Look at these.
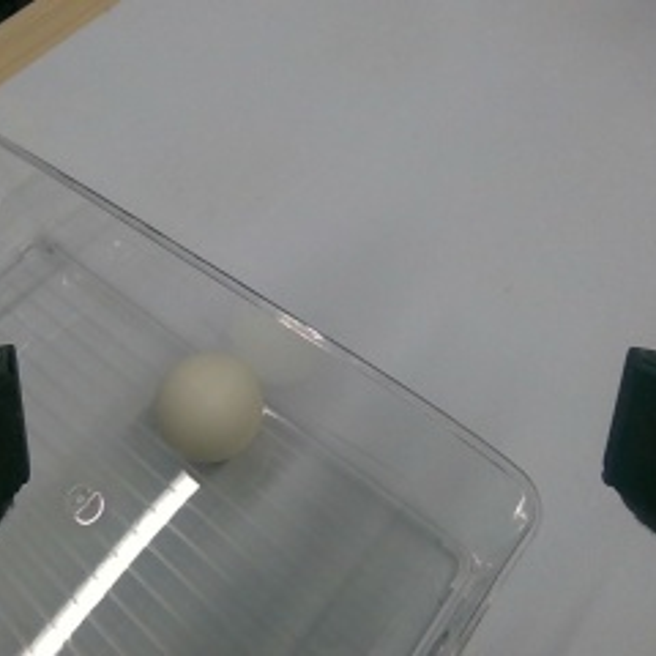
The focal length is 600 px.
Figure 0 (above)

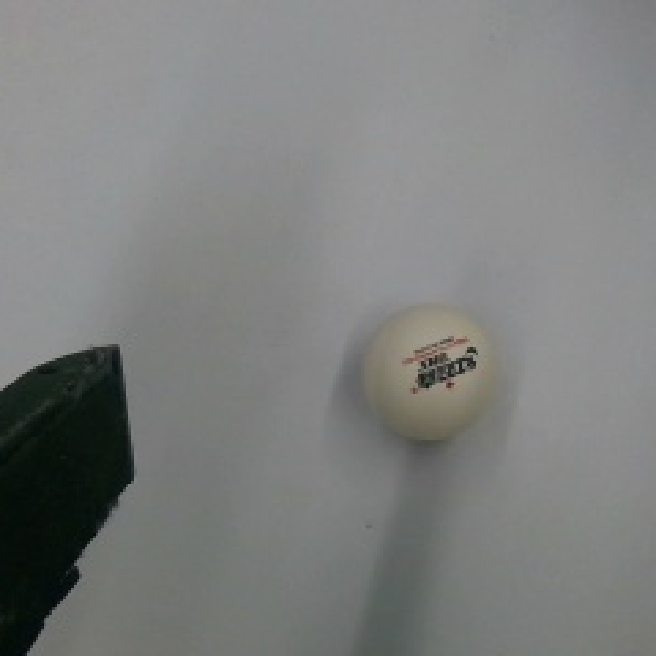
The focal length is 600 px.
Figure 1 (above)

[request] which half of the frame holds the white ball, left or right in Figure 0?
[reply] Left.
